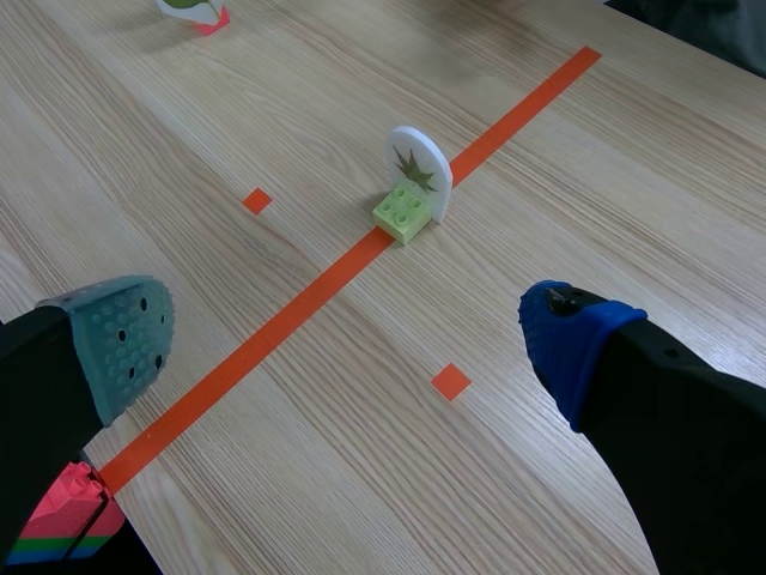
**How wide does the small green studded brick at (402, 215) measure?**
roughly 3.6 cm

